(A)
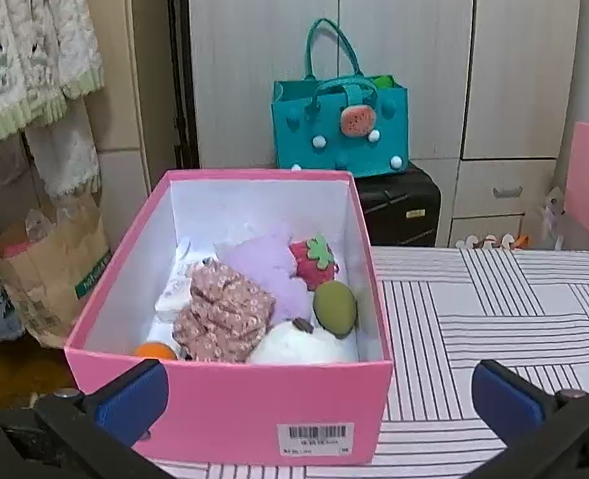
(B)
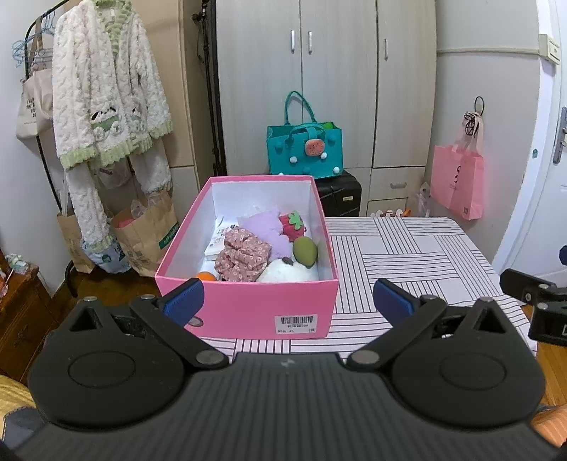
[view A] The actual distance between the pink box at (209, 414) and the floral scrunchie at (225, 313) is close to 9.3cm.
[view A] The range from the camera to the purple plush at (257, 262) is 43.6cm.
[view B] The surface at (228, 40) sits 87.4cm from the camera.
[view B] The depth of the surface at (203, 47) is 109.7cm.
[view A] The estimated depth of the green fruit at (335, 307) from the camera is 43.1cm.
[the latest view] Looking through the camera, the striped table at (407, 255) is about 46.2cm away.
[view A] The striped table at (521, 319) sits 45.6cm from the camera.
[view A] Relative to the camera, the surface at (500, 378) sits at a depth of 11.3cm.
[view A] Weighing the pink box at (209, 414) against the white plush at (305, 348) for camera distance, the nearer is the pink box.
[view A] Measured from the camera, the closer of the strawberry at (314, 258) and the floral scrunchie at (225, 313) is the floral scrunchie.
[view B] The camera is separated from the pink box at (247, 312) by 28.5cm.
